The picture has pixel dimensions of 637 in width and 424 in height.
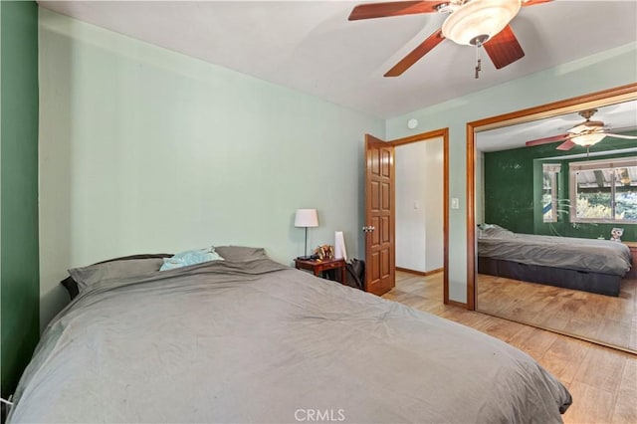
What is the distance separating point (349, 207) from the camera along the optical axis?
360 centimetres

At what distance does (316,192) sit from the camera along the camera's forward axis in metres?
3.23

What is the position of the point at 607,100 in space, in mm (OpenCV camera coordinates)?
(2387, -924, 2277)

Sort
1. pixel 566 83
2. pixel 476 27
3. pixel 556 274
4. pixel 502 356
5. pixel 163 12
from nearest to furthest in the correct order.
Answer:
pixel 502 356, pixel 476 27, pixel 163 12, pixel 566 83, pixel 556 274

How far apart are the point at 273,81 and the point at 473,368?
2.83 metres

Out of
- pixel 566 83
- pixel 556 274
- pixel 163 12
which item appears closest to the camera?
pixel 163 12

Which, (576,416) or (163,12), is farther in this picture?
(163,12)

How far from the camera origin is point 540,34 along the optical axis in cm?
206

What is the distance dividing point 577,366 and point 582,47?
2.46 metres

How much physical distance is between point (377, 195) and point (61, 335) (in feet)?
10.0

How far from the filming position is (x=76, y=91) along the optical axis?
75.5 inches

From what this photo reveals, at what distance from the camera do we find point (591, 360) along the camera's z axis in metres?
2.05

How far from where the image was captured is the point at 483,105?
9.87 ft

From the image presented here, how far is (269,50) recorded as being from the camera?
2.27m

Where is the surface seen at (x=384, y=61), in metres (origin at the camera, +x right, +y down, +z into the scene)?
(0.58, -1.32, 2.42)

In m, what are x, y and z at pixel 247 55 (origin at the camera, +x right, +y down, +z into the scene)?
(-0.61, -1.34, 2.35)

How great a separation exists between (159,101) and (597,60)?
12.0 ft

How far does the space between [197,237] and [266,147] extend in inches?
43.2

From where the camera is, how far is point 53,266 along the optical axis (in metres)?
1.85

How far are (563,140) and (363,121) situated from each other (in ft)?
6.99

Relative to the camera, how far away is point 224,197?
8.32 feet

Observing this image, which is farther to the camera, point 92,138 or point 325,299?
point 92,138
